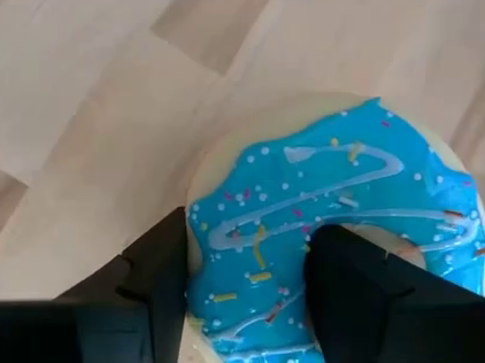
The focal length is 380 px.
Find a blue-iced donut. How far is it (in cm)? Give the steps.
Position in the image: (354, 171)
Opposite edges: (187, 293), (470, 177)
Apparent size = √((470 − 187)² + (293 − 177)²) = 306 px
Real size ≈ 7.0 cm
Depth = focal length × real size ÷ apparent size = 380 × 7.0 ÷ 306 = 8.7 cm
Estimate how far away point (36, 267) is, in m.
0.130
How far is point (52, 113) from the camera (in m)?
0.133
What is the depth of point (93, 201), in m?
0.132
